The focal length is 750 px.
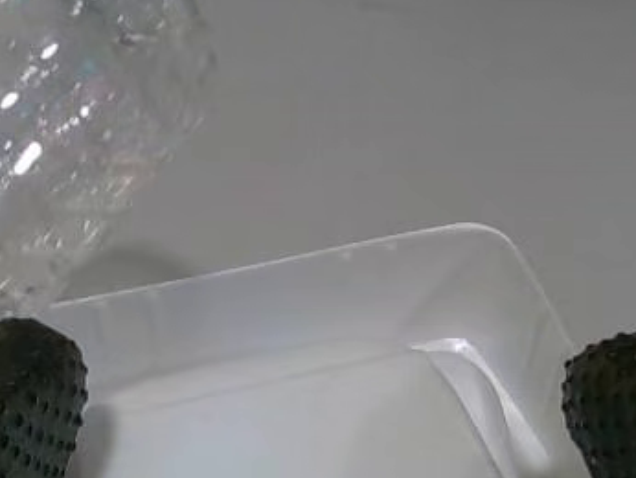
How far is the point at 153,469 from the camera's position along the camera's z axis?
12.5 cm

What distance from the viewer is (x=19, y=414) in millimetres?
73

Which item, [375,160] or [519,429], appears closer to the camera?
[519,429]

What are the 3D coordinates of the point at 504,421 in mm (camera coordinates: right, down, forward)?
(35, 35, 141)

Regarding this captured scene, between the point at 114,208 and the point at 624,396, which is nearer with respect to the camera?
the point at 624,396

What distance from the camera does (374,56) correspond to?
0.28 metres

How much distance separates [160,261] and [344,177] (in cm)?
5.9

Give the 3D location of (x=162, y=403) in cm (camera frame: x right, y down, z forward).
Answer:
(-3.0, 3.1, 13.7)

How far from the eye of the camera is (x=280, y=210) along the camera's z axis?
191 mm

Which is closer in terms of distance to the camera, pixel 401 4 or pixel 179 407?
pixel 179 407

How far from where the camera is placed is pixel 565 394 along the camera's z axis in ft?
0.34

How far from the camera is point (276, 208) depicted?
19.2 centimetres

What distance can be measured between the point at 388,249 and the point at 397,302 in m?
0.02

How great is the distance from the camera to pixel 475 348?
157 millimetres

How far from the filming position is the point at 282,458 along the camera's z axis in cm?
12.9

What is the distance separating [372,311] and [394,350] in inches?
0.48
